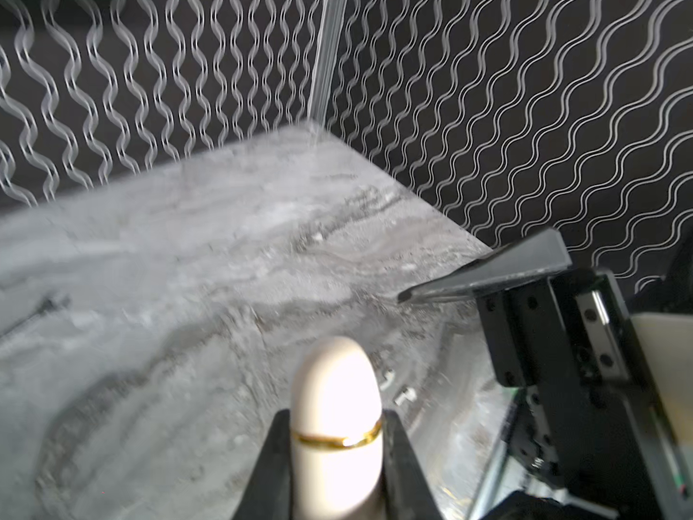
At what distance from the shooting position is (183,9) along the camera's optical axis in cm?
52.6

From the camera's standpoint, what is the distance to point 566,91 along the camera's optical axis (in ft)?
1.758

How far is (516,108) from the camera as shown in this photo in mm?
595

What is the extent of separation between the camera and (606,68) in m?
0.491

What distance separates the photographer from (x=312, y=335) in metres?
0.474

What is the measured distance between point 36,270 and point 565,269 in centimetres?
59.7

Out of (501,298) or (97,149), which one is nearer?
(501,298)

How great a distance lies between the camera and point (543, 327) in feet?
0.575

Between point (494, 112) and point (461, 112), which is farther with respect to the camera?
point (461, 112)

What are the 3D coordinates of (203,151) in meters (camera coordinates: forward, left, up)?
(0.710, 0.321, 0.230)

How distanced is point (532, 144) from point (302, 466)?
0.691 meters

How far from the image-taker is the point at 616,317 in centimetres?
15.4

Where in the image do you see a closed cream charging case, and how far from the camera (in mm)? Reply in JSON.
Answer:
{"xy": [338, 376], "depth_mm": 74}

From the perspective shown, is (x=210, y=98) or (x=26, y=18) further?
(x=210, y=98)

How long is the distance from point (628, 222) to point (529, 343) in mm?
555

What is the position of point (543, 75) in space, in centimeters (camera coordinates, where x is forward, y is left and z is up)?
(54.6, -33.8, 29.8)

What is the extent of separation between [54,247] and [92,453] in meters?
0.289

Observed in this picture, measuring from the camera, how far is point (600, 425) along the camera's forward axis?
0.483 feet
